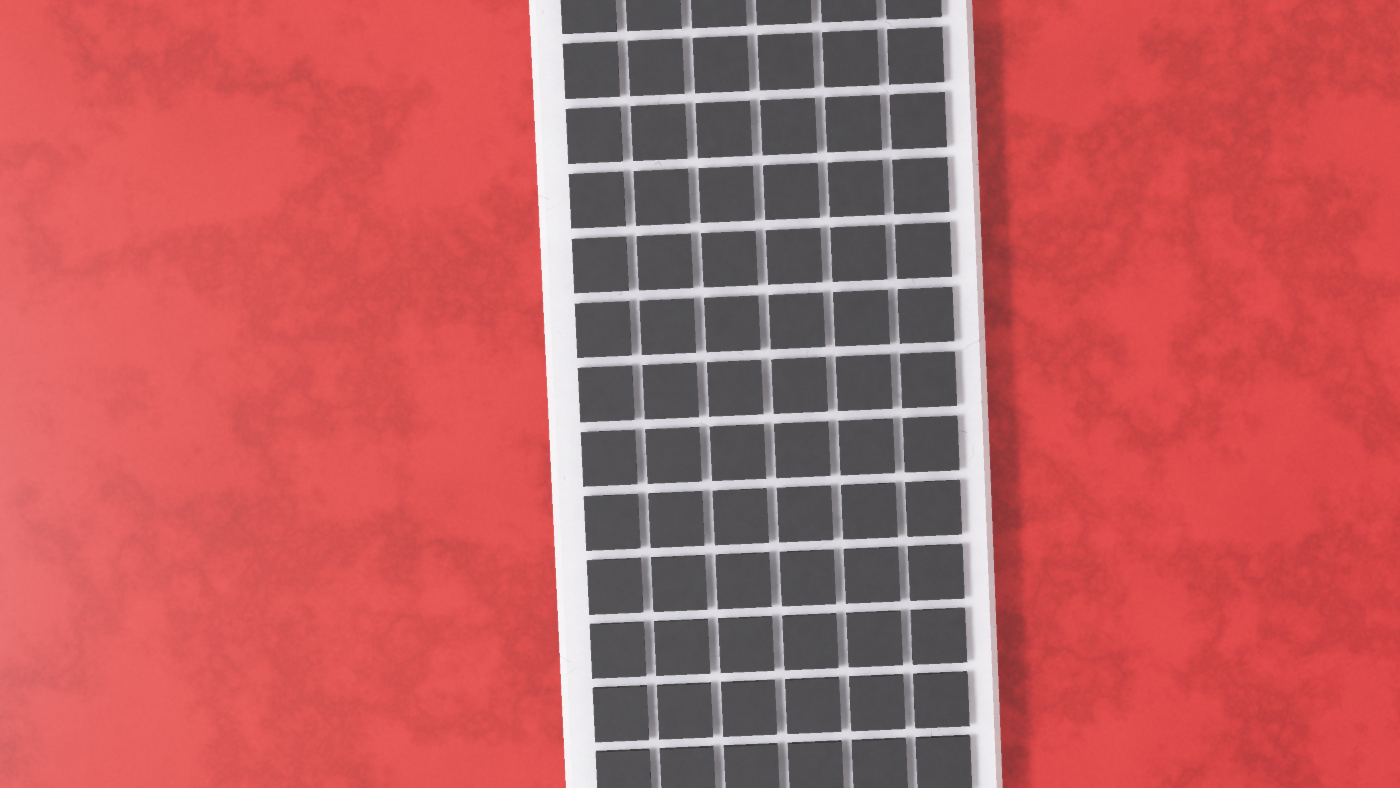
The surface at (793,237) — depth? 76.9 cm
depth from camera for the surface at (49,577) 79.2 cm
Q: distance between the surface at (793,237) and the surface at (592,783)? 17.3 cm
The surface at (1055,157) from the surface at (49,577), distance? 32.8 cm
